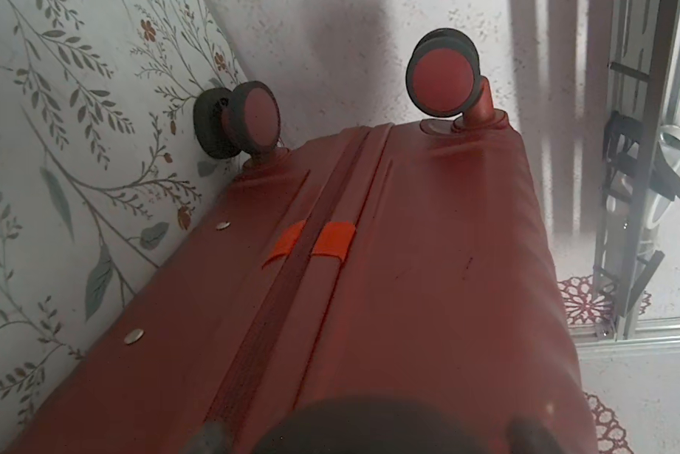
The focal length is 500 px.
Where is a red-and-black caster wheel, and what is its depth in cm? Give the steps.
Location: (237, 114)
Endpoints: (195, 130), (279, 113)
Span in pixels = sqrt((279 - 195)^2 + (130 - 113)^2) = 86 px
Physical span: about 6.7 cm
Depth = focal length * physical span / span in pixels = 500 * 6.7 / 86 = 39.0 cm
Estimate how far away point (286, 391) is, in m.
0.175
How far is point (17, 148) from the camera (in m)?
0.240
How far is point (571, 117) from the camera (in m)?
0.560
